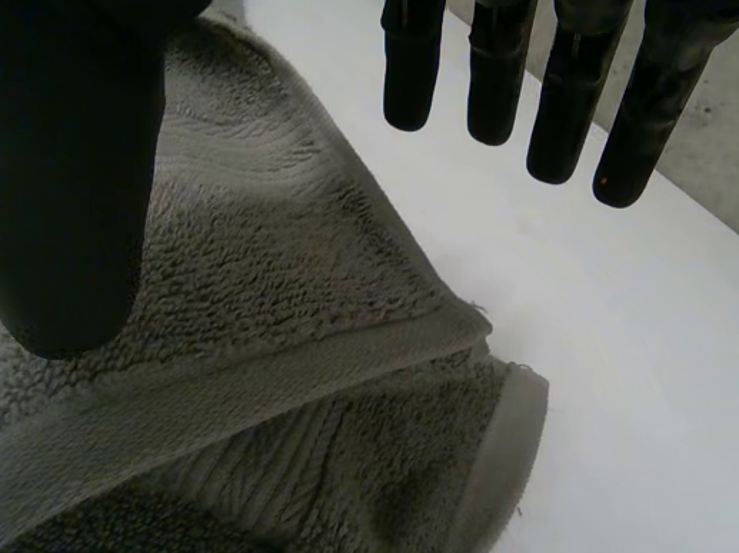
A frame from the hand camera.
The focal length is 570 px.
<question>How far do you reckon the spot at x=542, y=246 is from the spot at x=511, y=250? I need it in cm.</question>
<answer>That's roughly 3 cm.</answer>
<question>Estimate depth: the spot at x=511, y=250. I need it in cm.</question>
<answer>I'd say 33 cm.</answer>
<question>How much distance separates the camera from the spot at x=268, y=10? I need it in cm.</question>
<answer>43 cm from the camera.</answer>
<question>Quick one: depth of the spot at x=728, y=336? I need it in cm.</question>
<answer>It's 38 cm away.</answer>
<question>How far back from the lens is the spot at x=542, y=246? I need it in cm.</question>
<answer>I'd estimate 35 cm.</answer>
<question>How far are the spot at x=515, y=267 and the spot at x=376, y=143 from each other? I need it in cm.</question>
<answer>Estimated: 11 cm.</answer>
